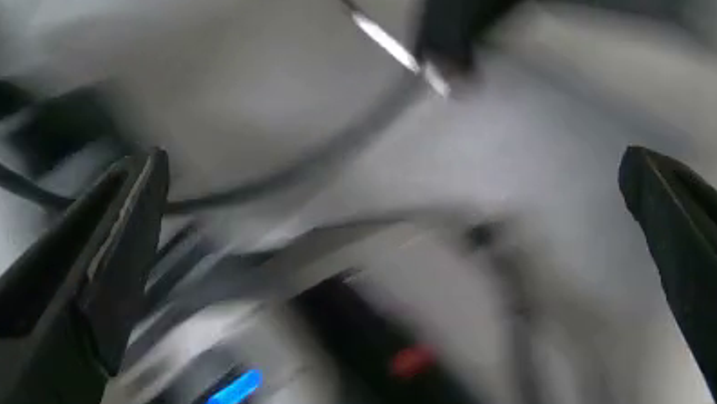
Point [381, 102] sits 102.0 cm from the camera.
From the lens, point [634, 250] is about 80.0 cm away.
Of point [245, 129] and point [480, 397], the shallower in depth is point [480, 397].
